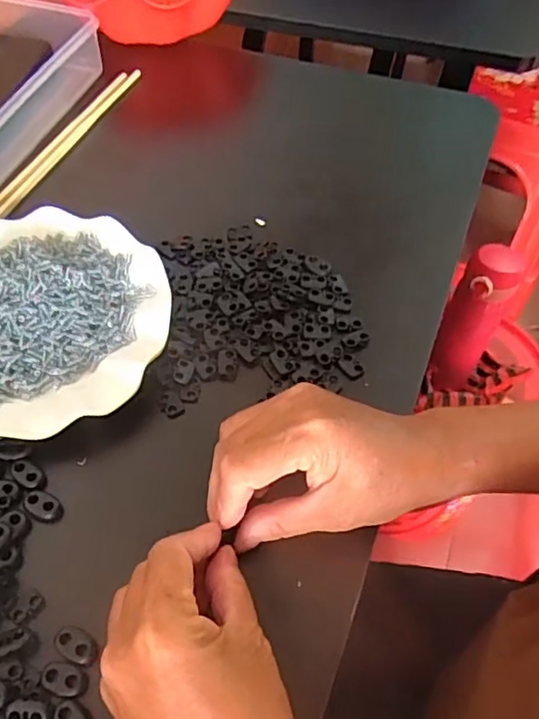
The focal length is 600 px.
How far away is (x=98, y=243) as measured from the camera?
428 millimetres

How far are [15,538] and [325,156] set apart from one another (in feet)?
1.308

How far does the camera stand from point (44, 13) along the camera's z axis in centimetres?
58.9

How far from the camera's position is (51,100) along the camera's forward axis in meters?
0.561

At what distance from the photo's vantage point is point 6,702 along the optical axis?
262 millimetres

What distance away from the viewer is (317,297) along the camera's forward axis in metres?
0.425

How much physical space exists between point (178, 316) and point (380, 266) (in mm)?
148

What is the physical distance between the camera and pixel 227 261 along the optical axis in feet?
1.436

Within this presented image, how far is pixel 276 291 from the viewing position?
0.425 meters

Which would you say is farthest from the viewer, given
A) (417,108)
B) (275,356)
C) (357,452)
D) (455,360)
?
(455,360)

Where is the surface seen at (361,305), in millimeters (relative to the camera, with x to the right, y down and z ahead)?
(60, -35, 424)

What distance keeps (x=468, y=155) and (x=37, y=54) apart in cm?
42.5

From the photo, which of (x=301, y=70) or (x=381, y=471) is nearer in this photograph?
(x=381, y=471)

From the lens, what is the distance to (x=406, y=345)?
15.97 inches

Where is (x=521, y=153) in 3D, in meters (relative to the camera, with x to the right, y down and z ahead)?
(0.428, -0.352, 1.121)

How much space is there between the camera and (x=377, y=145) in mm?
538

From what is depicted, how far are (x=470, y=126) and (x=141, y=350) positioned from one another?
361 millimetres

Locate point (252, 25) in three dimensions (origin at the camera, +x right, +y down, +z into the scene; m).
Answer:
(-0.023, -0.357, 0.679)

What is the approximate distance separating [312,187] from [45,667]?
1.335ft

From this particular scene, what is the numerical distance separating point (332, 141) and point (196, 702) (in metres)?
0.473

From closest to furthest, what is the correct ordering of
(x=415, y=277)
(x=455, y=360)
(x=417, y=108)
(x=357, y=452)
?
1. (x=357, y=452)
2. (x=415, y=277)
3. (x=417, y=108)
4. (x=455, y=360)

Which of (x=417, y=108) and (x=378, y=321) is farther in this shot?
(x=417, y=108)

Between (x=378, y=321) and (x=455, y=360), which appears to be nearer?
(x=378, y=321)
